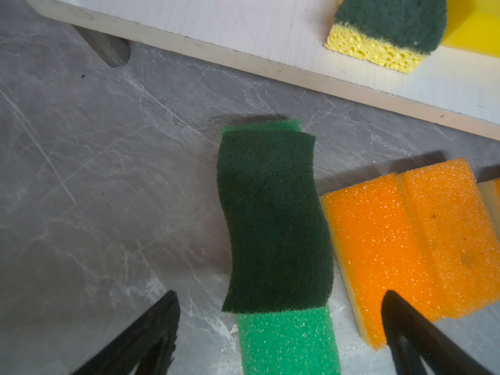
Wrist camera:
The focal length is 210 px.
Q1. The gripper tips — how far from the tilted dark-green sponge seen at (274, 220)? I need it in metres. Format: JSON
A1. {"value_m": 0.052}

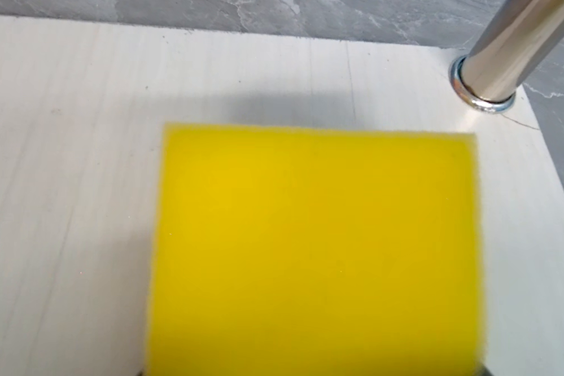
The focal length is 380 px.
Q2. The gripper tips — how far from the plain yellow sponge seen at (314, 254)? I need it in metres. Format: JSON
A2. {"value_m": 0.035}

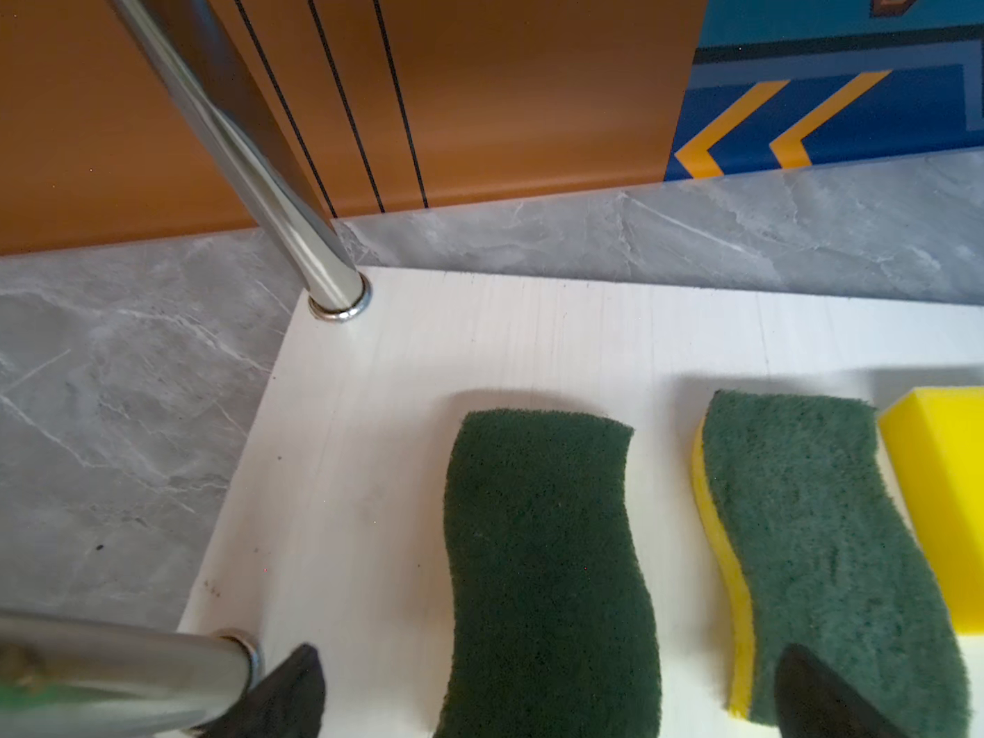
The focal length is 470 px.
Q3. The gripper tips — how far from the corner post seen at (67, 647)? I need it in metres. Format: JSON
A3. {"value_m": 0.107}

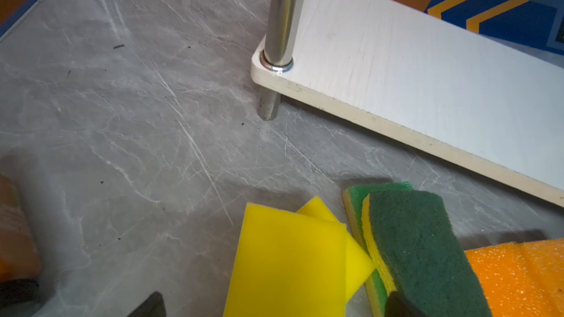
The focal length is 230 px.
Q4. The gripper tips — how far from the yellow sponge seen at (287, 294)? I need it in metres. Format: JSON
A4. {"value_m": 0.046}

